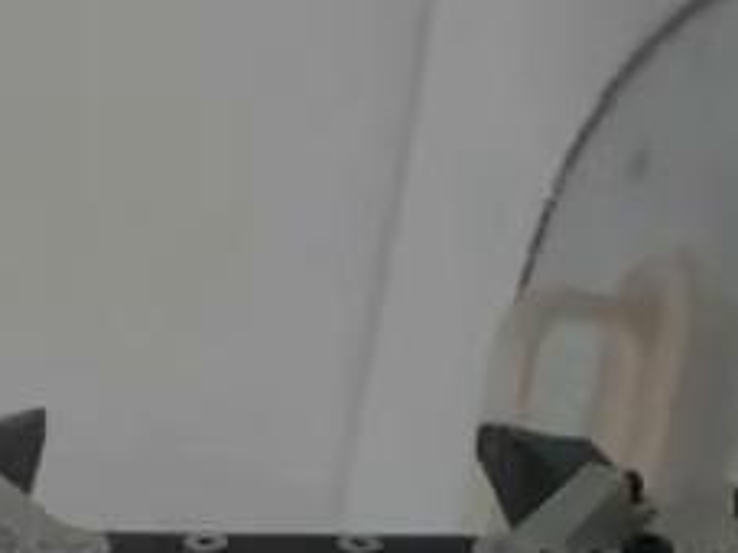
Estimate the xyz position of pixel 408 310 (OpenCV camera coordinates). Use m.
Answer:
(0.019, 0.017, 0.587)

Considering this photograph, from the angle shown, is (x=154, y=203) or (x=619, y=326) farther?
(x=154, y=203)

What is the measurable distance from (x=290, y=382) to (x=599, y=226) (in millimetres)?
291

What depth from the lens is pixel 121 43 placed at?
582 mm

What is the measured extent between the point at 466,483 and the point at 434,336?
88 mm

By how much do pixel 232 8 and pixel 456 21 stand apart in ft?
0.415

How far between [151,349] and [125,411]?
39 mm

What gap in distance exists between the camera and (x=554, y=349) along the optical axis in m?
0.297

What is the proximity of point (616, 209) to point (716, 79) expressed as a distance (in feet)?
0.212

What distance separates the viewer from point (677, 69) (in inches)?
13.73

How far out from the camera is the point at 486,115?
50.8cm

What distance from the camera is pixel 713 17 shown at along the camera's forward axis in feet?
1.087

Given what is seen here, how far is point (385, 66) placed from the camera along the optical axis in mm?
619

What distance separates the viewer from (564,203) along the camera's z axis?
0.416m

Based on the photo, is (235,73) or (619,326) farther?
(235,73)

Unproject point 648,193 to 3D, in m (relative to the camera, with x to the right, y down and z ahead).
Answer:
(0.088, -0.027, 0.359)

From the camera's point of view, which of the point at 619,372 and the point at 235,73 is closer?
the point at 619,372

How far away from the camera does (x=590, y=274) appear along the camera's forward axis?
0.390 meters

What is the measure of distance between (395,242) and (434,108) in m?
0.085

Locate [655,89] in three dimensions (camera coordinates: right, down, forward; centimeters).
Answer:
(9.1, -6.1, 36.0)

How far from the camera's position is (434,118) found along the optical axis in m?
0.583
